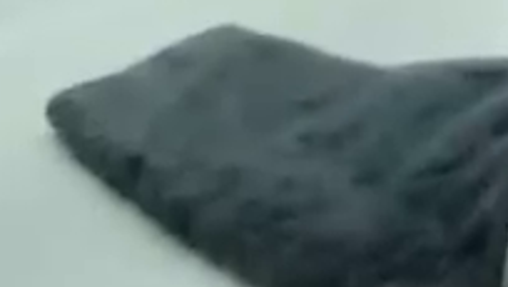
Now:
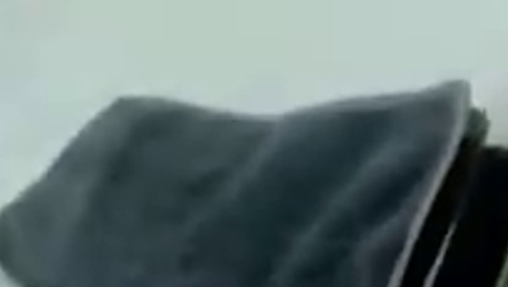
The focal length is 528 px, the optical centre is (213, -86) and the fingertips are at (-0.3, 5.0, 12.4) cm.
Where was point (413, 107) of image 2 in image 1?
out of view
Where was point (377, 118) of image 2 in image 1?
[494, 73]
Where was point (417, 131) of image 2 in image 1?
out of view
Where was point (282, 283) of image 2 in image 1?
[403, 175]
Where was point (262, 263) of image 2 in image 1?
[378, 162]
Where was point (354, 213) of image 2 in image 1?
[483, 128]
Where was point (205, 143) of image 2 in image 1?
[314, 72]
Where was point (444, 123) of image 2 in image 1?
out of view
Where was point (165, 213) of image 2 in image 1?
[268, 117]
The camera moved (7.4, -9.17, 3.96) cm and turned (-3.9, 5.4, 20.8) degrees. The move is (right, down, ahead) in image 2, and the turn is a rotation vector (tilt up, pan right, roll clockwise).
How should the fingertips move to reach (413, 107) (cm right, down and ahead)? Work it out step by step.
Same point in image 1: out of view, so can't triangulate
Estimated depth ≈ 23.9 cm
Right of the camera ≈ 10.0 cm
Down from the camera ≈ 9.7 cm
Offset = (right, down, depth) - fingertips = (10.0, 9.7, 23.9) - (-0.3, 5.0, 12.4) = (10.3, 4.7, 11.5) cm
Between the fingers? no
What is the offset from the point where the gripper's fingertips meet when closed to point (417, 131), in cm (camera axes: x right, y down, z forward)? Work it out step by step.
Same point in image 1: out of view, so can't triangulate
Estimated depth ≈ 22.0 cm
Right of the camera ≈ 9.6 cm
Down from the camera ≈ 10.2 cm
Offset = (right, down, depth) - fingertips = (9.6, 10.2, 22.0) - (-0.3, 5.0, 12.4) = (9.9, 5.2, 9.6) cm
Between the fingers? no
